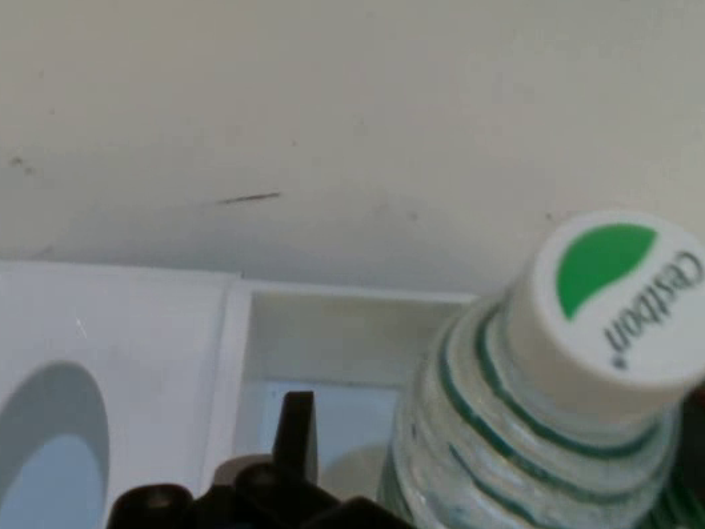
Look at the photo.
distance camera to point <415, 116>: 38.5 cm
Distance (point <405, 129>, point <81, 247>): 15.6 cm
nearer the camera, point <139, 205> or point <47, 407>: point <47, 407>
